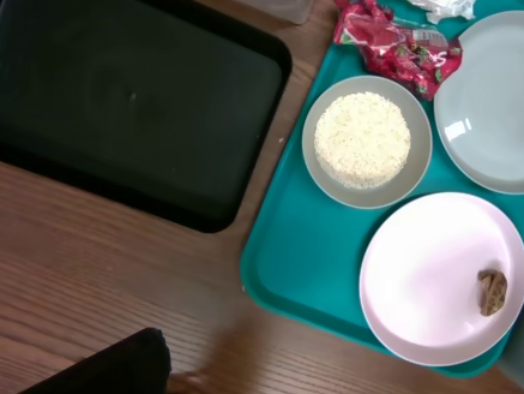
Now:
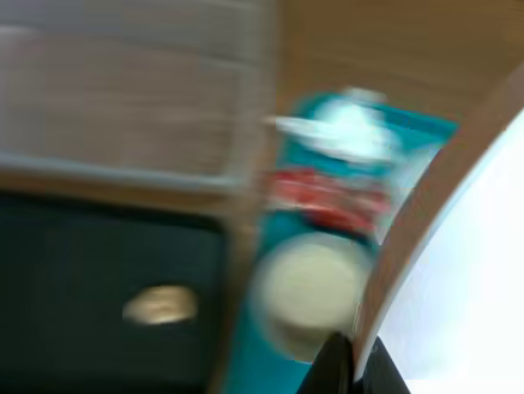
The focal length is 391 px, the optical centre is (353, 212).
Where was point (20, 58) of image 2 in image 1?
out of view
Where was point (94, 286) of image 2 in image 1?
[144, 82]
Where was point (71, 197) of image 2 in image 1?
out of view
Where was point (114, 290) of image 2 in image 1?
[163, 91]
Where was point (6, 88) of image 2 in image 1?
out of view
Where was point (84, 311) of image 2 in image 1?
[132, 105]
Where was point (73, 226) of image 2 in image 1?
[130, 13]
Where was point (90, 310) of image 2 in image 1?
[137, 106]
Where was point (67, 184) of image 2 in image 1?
out of view
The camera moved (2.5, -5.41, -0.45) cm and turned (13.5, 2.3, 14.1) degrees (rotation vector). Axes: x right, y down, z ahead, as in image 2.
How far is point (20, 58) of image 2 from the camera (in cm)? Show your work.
Same point in image 1: out of view, so can't triangulate
Estimated depth ≈ 40.2 cm
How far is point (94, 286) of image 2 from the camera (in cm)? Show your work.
Same point in image 1: (144, 82)
Lens distortion: small
Without the rotation = (144, 82) rotated by (-13.5, -2.3, -14.1) degrees = (117, 231)
Parallax in y = 231 - 286 = -55 px
Pixels from centre = 231 - 212 = 19 px
Depth = (focal length * move down - pixels from centre * move ahead) / parallax = (391 * (-5.41) - 19 * (-0.45)) / (-55) = (-2115.31 - (-8.55)) / (-55) = -2106.76 / (-55) = 38.3 cm
